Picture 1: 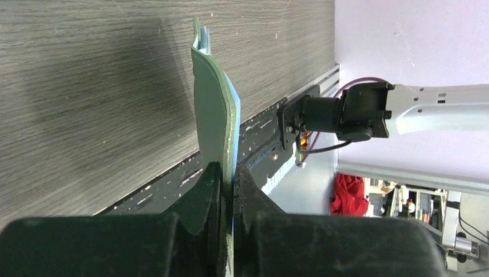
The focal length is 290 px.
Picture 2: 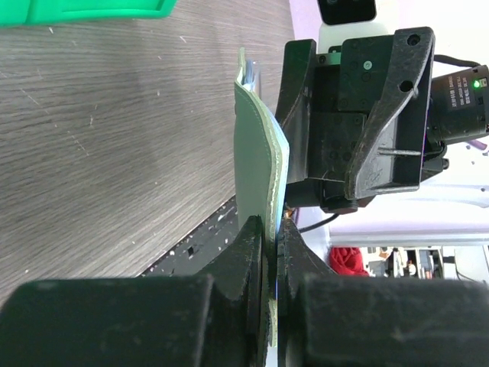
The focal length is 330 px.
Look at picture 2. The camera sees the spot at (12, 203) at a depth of 0.181 meters.
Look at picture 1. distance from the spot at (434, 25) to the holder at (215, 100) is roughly 0.688 meters
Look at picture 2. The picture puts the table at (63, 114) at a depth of 0.211 meters.
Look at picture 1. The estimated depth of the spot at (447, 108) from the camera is 0.383 meters.
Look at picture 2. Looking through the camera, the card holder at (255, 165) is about 0.139 meters away.
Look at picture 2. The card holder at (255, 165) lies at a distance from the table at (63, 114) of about 0.140 meters.
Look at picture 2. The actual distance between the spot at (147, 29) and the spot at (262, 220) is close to 0.231 meters.
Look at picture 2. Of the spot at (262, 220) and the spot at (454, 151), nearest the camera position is the spot at (262, 220).
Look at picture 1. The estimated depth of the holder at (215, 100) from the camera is 0.134 meters.
